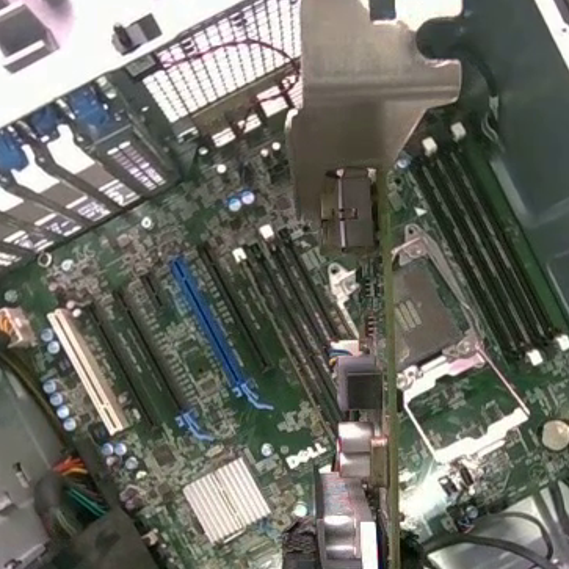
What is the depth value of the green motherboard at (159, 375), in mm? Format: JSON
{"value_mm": 398}
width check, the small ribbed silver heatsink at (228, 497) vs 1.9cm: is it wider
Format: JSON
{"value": true}
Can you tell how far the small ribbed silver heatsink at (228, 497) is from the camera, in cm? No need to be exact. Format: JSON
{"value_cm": 40}
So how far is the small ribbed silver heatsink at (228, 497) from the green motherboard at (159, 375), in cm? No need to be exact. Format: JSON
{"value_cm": 9}
